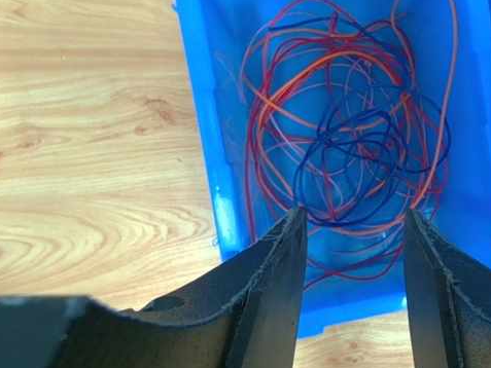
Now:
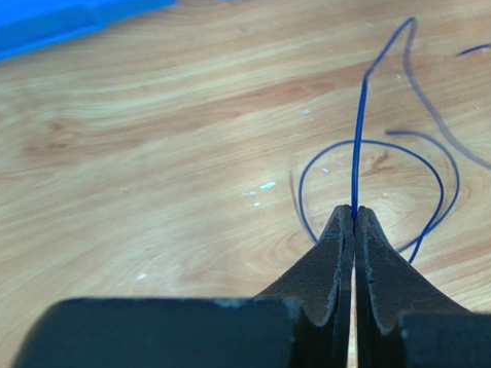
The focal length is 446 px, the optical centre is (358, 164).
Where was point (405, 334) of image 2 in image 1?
on the gripper
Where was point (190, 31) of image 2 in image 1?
hidden
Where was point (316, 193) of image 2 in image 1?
out of view
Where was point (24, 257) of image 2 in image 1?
out of view
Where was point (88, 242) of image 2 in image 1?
out of view
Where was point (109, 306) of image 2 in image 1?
on the gripper
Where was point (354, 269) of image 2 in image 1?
on the gripper
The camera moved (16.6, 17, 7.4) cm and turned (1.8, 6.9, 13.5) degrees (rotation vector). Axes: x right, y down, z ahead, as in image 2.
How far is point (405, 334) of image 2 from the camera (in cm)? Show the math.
In image 1: it moves with the camera, so can't triangulate
Depth ≈ 3.3 cm
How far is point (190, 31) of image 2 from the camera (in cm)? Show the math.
In image 1: hidden, so can't triangulate
Depth ≈ 27.6 cm
